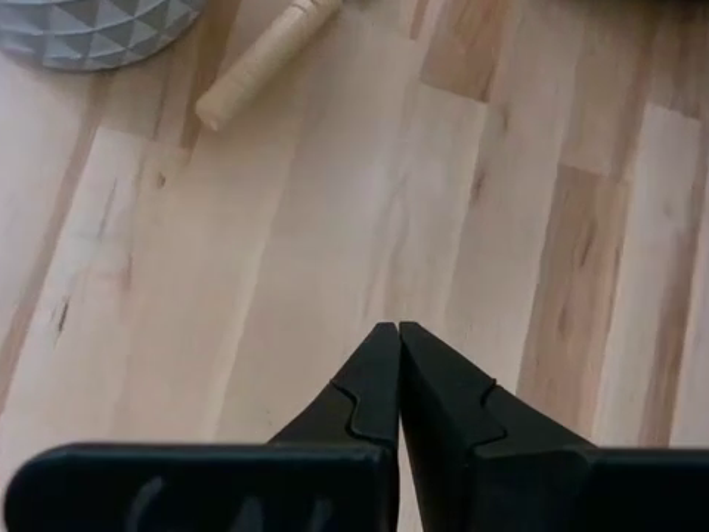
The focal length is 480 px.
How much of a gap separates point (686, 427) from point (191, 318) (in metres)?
0.253

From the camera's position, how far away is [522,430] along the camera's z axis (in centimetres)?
6.1

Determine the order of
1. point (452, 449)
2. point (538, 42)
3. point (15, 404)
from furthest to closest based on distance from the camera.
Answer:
point (538, 42) → point (15, 404) → point (452, 449)

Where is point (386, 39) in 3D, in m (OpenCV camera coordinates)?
(0.016, -0.115, 0.243)

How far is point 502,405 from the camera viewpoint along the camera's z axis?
67 millimetres

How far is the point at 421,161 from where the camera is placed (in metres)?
0.239

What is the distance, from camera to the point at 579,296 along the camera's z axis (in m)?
0.243

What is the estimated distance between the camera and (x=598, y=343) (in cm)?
24.2

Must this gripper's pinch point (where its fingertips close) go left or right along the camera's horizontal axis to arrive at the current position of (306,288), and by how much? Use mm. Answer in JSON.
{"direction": "left", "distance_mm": 32}

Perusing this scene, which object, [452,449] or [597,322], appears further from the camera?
[597,322]

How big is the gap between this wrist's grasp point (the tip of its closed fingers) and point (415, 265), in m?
0.126

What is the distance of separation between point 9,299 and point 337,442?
205 mm

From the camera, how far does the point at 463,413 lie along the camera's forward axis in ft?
0.215

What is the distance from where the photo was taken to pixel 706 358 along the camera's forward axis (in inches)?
9.84

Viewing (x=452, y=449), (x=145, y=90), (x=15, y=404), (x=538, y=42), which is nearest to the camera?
(x=452, y=449)

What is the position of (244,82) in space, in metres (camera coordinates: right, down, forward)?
(-0.052, -0.088, 0.228)

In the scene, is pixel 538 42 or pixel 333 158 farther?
pixel 538 42

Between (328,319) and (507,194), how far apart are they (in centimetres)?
11.1

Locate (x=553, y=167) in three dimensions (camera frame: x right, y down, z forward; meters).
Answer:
(0.104, -0.051, 0.249)

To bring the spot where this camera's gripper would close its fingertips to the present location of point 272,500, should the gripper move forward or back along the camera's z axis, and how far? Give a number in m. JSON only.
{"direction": "back", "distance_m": 0.074}

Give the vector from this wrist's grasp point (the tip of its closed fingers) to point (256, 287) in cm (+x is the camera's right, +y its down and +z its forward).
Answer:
(-5.5, -1.0, 11.0)

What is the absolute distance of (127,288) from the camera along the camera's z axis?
8.28 inches

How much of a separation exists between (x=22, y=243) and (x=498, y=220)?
22.0 cm

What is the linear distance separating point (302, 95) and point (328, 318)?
10.9cm

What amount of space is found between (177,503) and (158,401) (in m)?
0.190

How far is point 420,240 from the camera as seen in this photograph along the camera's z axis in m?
0.234

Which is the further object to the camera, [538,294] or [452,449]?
[538,294]
